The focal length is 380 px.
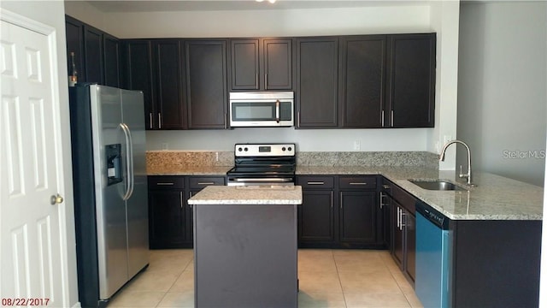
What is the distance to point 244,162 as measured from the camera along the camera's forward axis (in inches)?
181

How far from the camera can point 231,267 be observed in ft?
8.46

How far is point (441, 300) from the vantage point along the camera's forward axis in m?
2.35

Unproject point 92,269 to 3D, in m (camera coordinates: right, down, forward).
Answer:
(-1.38, 0.88, 2.88)

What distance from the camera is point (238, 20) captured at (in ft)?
15.0

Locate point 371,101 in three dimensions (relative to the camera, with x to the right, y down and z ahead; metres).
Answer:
(1.10, -0.59, 4.26)

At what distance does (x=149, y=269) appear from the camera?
12.3 feet

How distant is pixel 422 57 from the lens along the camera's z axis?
416 cm

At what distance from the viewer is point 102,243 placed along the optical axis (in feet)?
9.49

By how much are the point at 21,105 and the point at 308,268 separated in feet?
9.02

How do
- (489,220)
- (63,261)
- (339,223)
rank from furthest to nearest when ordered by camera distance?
(339,223), (63,261), (489,220)

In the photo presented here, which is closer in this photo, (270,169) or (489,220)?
(489,220)

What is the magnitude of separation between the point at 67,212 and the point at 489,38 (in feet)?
15.0

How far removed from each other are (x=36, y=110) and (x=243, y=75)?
7.66ft

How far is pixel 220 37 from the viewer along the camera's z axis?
4539 millimetres

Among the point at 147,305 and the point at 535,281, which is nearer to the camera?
the point at 535,281

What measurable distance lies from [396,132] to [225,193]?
8.89 ft

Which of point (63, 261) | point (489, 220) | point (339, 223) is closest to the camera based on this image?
point (489, 220)

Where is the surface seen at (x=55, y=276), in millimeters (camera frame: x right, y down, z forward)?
(-1483, 833, 2566)

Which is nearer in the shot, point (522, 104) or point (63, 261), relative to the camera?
point (63, 261)

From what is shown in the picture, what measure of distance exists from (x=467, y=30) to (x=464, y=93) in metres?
0.71

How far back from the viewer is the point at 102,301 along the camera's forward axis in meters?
2.91

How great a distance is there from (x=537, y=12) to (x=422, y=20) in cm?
122
